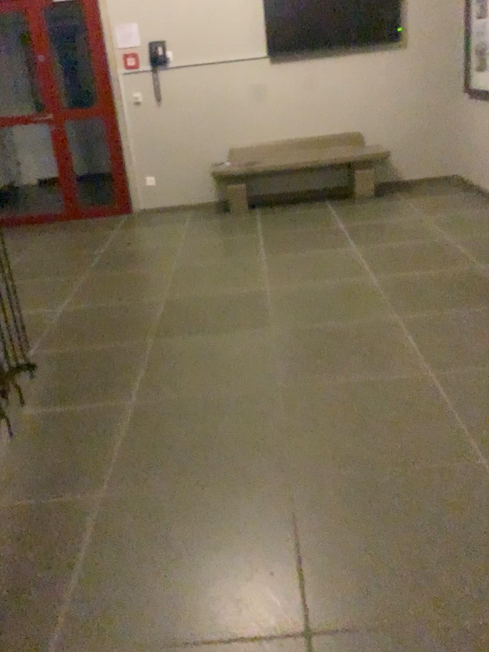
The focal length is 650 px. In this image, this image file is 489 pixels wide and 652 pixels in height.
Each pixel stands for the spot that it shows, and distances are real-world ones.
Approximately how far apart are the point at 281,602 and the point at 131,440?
3.49ft

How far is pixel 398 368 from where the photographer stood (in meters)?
3.02

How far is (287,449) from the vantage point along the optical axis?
8.23ft

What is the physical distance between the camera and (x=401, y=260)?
443 cm

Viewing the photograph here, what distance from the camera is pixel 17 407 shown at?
3.00 meters

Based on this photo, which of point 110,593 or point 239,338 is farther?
point 239,338

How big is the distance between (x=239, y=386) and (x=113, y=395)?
60cm

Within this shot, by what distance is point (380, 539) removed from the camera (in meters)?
2.01

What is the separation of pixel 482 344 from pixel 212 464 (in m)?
1.50

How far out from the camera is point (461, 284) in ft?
12.8

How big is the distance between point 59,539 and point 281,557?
29.3 inches

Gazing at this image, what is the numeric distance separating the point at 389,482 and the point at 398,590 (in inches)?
18.8

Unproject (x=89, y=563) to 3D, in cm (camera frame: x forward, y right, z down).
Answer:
(204, -48, 74)

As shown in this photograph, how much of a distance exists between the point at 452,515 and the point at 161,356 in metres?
1.77

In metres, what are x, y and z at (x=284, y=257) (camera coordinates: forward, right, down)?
(4.75, 0.29, -0.51)

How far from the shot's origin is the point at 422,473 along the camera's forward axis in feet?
7.49

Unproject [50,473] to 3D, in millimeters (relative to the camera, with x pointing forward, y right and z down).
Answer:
(2504, -750, 568)

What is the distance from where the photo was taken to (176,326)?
3764mm

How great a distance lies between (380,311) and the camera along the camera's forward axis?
12.0 ft
